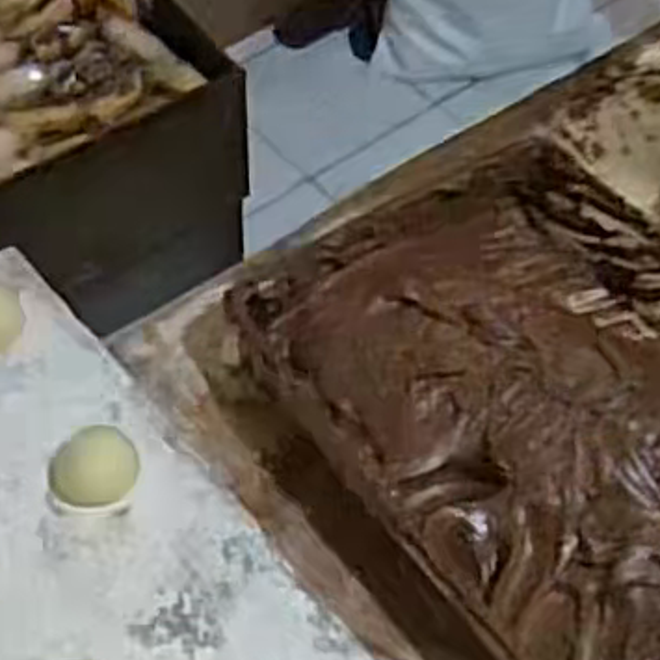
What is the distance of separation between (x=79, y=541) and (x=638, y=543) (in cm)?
34.3

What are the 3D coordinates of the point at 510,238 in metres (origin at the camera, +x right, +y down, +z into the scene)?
(0.131, -0.066, 0.864)

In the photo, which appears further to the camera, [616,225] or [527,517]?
[616,225]

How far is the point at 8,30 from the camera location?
4.669ft

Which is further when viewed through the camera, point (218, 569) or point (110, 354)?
point (110, 354)

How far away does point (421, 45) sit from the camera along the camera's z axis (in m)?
2.291

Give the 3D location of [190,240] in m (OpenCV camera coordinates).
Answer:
(-0.173, -0.110, 1.439)

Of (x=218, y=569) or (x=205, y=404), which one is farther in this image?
(x=205, y=404)

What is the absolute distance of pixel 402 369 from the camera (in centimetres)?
77.2

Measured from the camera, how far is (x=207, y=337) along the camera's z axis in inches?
32.15

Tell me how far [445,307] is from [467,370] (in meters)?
0.064

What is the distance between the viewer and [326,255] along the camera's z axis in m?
0.797

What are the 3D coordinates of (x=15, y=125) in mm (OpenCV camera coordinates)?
(-361, -235, 1329)

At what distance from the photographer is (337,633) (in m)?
0.681

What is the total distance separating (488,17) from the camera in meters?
2.194

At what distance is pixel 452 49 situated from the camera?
2255 mm

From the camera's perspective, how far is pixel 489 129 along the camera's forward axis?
3.257ft

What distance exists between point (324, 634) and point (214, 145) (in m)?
0.868

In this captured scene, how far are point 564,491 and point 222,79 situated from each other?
828mm

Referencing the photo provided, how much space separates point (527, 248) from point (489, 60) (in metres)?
1.465

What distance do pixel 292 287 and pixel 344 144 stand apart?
65.09 inches
